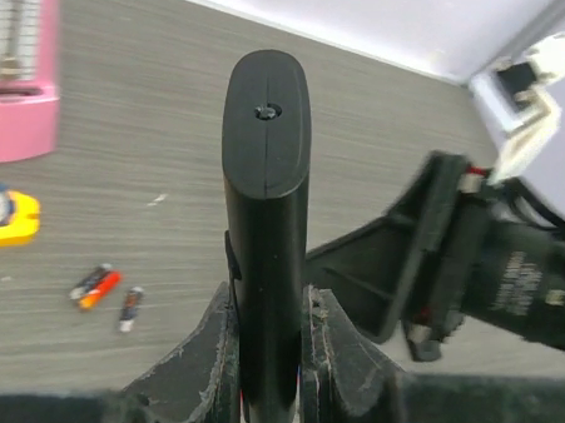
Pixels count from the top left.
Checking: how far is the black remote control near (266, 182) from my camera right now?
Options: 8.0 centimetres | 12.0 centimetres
8.0 centimetres
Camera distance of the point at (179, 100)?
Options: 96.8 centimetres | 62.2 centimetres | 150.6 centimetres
62.2 centimetres
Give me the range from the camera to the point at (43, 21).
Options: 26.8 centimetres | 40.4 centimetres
40.4 centimetres
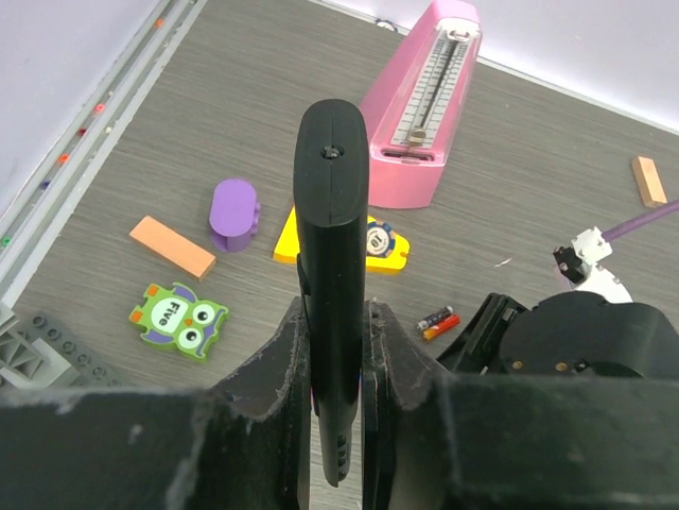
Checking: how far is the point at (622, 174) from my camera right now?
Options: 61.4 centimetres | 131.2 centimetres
61.4 centimetres
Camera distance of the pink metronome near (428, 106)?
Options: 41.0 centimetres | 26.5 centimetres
41.0 centimetres
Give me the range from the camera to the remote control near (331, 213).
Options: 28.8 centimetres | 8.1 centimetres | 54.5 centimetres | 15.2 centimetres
8.1 centimetres
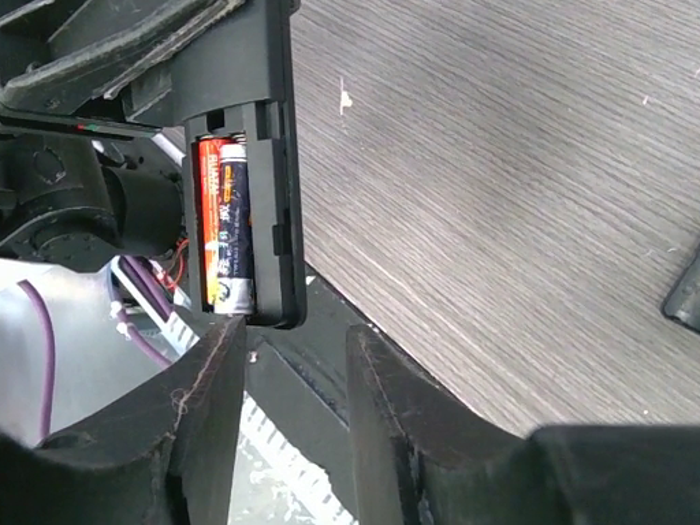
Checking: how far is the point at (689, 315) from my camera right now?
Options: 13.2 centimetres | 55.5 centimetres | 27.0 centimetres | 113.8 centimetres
27.0 centimetres
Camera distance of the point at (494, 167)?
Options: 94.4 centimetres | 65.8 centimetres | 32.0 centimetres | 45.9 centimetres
32.0 centimetres
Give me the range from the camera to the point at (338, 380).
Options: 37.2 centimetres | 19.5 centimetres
37.2 centimetres
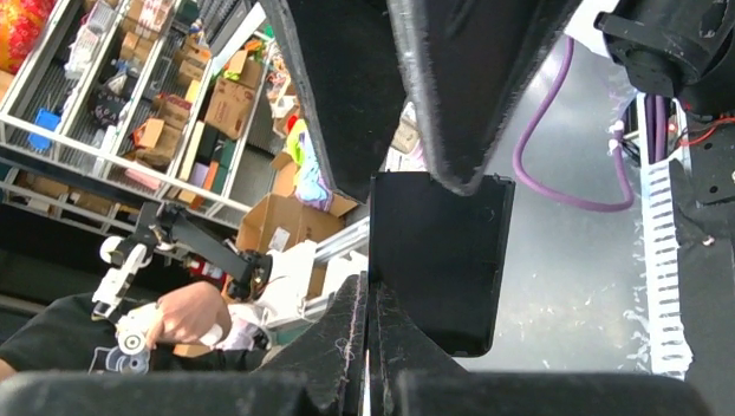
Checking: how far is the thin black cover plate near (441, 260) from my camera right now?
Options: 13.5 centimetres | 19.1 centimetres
13.5 centimetres
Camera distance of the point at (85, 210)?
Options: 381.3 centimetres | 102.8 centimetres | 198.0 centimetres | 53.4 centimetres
381.3 centimetres
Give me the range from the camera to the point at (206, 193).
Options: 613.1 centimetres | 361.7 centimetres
361.7 centimetres
